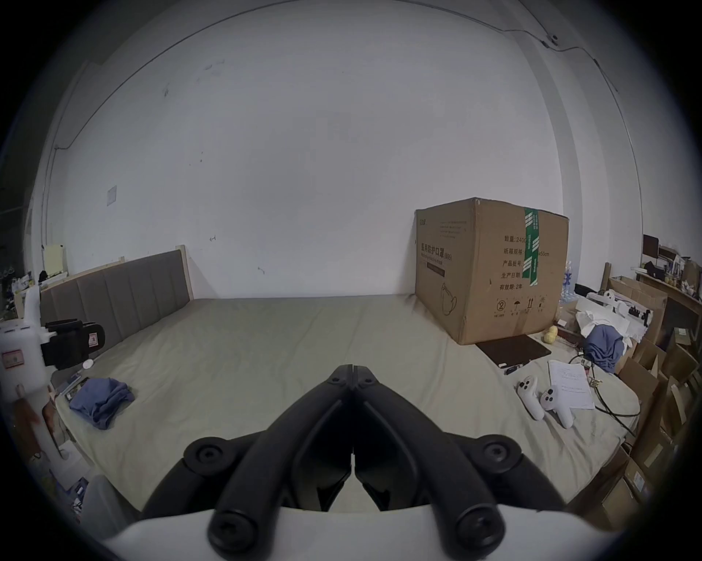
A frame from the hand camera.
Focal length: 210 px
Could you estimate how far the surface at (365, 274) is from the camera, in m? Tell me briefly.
1.196 meters from the camera.
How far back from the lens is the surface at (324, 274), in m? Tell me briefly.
Roughly 1.195 meters from the viewpoint.
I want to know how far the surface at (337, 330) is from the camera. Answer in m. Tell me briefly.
Depth: 0.793 meters.
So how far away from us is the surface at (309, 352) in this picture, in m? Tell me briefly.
0.637 meters from the camera.
